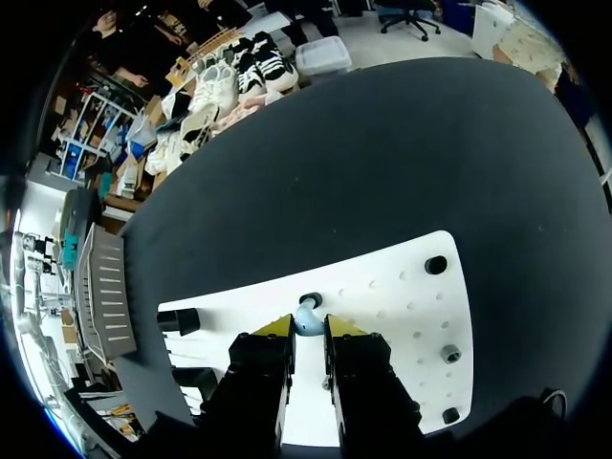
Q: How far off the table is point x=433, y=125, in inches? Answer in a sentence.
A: Its height is 0.0 inches.
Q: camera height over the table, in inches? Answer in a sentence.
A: The camera is at 5.3 inches.
